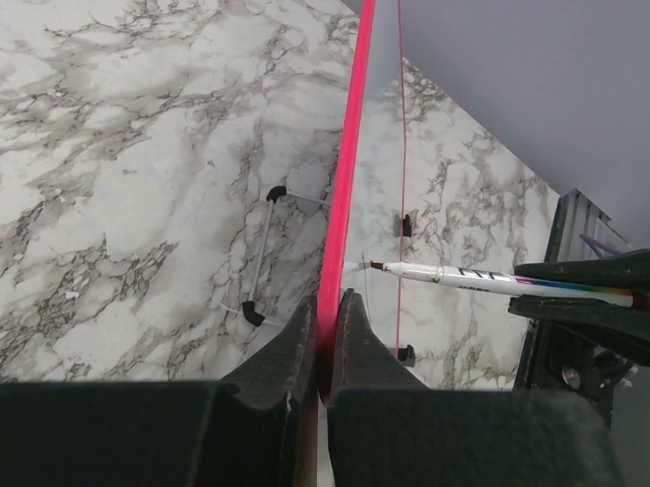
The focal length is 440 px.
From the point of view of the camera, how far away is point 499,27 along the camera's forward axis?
0.69m

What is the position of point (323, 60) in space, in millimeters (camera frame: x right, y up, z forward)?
(-1, 267, 643)

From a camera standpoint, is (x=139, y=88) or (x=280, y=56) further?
(x=280, y=56)

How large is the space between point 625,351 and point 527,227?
496 mm

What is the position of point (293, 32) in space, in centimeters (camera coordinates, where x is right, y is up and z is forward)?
(-4.5, 30.6, 64.3)

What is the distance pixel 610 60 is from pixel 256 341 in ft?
2.16

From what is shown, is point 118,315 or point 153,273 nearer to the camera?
point 118,315

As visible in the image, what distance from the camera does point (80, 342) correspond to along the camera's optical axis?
330mm

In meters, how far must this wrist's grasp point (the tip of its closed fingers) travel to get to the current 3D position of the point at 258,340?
0.26

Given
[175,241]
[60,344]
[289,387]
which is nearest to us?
[289,387]

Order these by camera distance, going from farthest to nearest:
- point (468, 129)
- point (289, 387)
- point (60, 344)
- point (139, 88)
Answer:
point (468, 129) → point (139, 88) → point (60, 344) → point (289, 387)

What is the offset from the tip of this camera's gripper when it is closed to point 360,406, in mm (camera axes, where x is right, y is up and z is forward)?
(0, 8, -116)

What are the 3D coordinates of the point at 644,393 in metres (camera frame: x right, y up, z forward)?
(0.452, -0.212, 0.585)

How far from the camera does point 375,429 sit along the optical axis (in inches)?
1.24

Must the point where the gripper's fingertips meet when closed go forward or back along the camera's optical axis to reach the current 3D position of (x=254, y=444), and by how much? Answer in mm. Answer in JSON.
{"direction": "back", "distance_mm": 103}

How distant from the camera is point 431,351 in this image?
1.525ft

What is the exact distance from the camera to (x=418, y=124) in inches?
26.53

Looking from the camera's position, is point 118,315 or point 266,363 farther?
point 118,315

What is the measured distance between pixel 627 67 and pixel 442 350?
1.726 ft

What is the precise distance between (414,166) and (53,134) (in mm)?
423

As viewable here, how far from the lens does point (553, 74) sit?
0.69 m

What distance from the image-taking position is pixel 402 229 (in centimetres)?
53.8

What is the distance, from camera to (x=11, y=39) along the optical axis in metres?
0.43

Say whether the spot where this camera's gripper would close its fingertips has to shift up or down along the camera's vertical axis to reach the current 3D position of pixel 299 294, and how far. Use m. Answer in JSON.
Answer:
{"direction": "down", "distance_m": 0.029}

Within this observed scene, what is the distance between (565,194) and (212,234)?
674 mm

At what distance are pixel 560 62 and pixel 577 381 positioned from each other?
0.49m

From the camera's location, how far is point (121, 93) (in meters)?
0.46
